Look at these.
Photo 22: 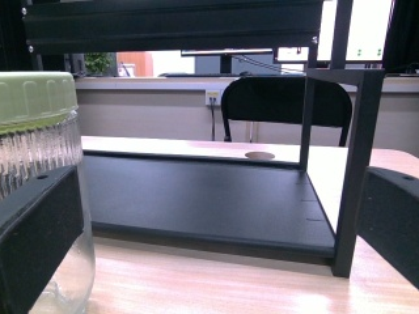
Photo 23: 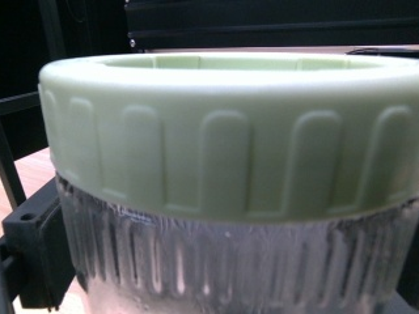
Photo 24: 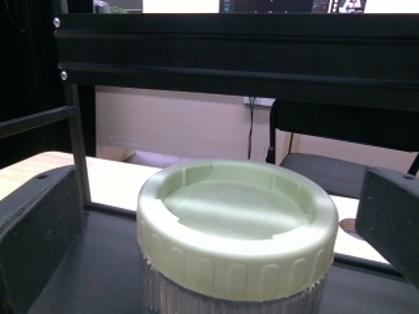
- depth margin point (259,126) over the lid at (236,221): 131.2 centimetres.
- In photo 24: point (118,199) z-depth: 39.1 centimetres.
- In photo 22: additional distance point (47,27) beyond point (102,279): 18.4 centimetres.
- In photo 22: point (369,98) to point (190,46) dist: 24.8 centimetres.
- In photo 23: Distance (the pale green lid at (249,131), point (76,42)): 161.1 centimetres.
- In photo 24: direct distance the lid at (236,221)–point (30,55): 150.7 centimetres.
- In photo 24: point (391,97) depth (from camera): 22.1 centimetres.
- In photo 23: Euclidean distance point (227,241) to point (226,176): 1.2 centimetres.
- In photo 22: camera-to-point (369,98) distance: 16.6 centimetres.
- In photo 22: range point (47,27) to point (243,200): 35.2 centimetres.
